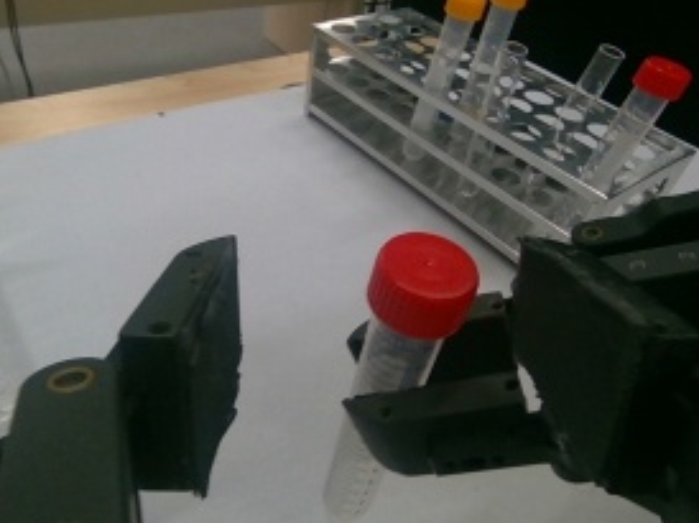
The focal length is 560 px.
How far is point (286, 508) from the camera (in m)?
0.216
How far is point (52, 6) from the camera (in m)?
1.326
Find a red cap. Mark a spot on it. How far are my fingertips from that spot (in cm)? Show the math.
Where the fingertips would meet: at (370, 280), depth ≈ 11.2 cm
Red cap: at (424, 276), depth ≈ 10.5 cm
Forward = object depth - fingertip depth = 10.5 - 11.2 = -0.7 cm
Right of the fingertips ≈ 1.0 cm
Down from the fingertips ≈ -0.1 cm
Distance = sqrt(forward^2 + right^2 + down^2) = sqrt((-0.7)^2 + 1.0^2 + (-0.1)^2) = 1.2 cm
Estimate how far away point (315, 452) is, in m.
0.235
